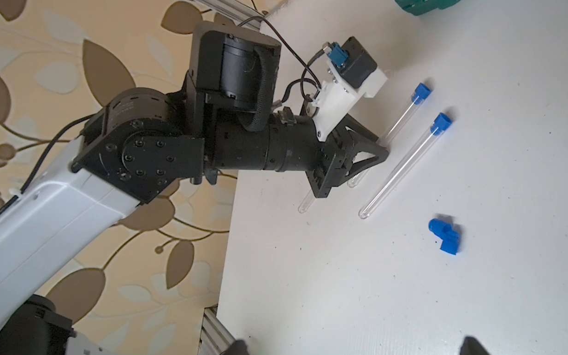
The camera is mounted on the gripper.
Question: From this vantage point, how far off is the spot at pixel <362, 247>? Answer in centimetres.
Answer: approximately 39.1 centimetres

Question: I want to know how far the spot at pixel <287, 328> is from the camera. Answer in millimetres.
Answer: approximately 514 millimetres

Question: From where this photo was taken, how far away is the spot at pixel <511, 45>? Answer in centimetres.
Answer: approximately 25.9 centimetres

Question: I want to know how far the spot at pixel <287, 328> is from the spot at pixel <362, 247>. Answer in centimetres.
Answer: approximately 21.2 centimetres

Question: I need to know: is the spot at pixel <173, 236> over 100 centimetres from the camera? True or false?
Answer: false

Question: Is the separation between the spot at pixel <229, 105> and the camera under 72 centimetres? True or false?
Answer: true

